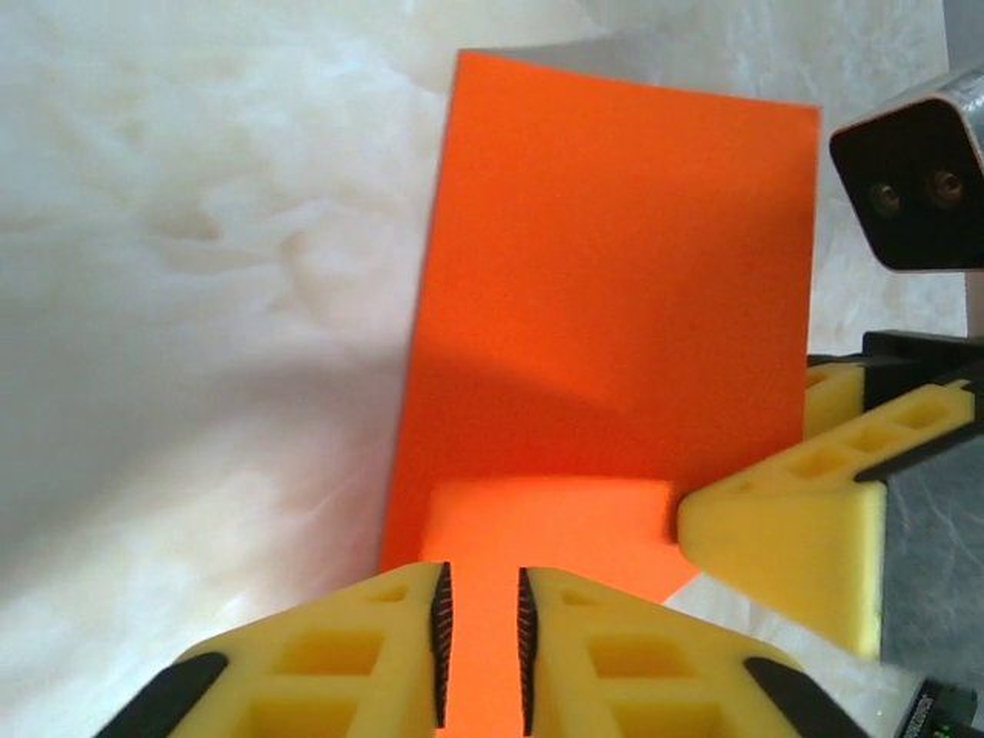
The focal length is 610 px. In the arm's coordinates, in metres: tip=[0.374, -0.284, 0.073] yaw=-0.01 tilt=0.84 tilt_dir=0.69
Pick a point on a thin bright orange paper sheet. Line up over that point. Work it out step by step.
Thin bright orange paper sheet: at (612, 314)
Where the gripper would land: (326, 534)
Gap right in the image ≈ 0.056 m
Gap up in the image ≈ 0.051 m
Image right, in the arm's axes = (cos(yaw), sin(yaw)) = (cos(-0.01), sin(-0.01)) = (1.000, -0.010)
Image up, in the arm's axes = (-sin(yaw), cos(yaw)) = (0.010, 1.000)
Move = gap right * image right + gap up * image up = 0.056 * (1.000, -0.010) + 0.051 * (0.010, 1.000) = (0.057, 0.050) m
Target = tip + move = (0.374, -0.284) + (0.057, 0.050) = (0.431, -0.234) m
Distance to move = sqrt(0.057^2 + 0.050^2) = 0.076 m
Already lined up (within 0.02 m)? 0.076 >= 0.02, so no
